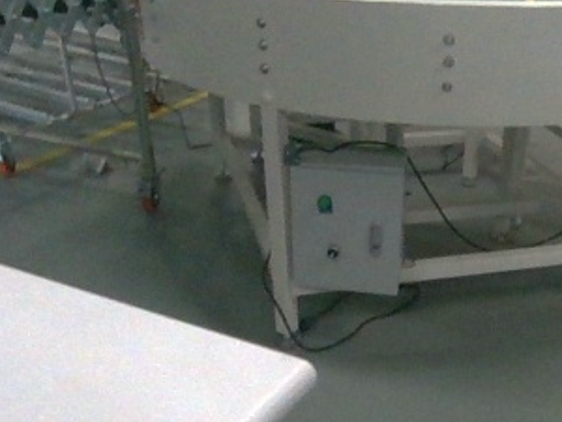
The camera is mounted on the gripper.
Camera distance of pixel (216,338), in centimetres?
approximately 59.7 cm
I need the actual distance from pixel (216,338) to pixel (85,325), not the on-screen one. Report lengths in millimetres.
approximately 108 mm
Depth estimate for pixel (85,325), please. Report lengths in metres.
approximately 0.629 m
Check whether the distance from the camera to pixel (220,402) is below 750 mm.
yep
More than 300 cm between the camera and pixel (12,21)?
nope
